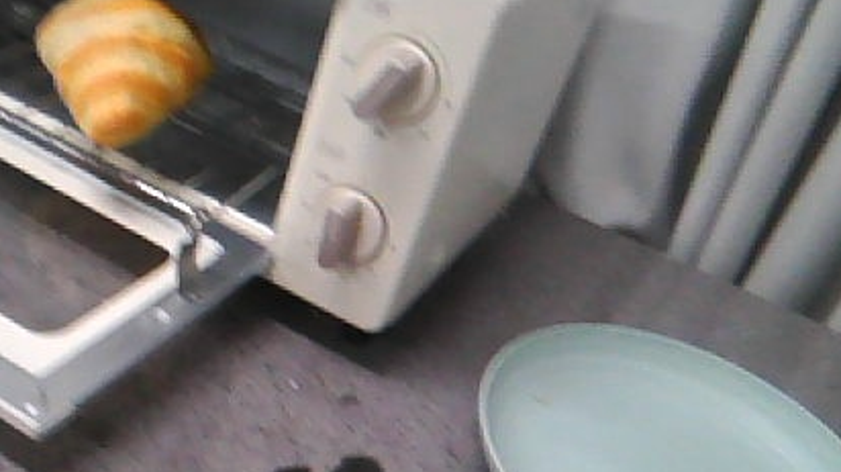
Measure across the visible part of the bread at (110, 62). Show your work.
Physical size ≈ 7.1 cm
Edge pixels: (63, 100), (175, 11)
Size in the image = √((175 − 63)² + (100 − 11)²) = 143 px
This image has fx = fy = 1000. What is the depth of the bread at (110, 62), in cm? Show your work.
Depth = focal length × physical size / size in the image = 1000 × 7.1 / 143 = 49.7 cm
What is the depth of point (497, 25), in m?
0.39
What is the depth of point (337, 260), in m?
0.46
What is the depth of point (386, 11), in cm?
40.4
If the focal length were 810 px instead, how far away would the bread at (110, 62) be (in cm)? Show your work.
Depth = focal length × physical size / size in the image = 810 × 7.1 / 143 = 40.2 cm
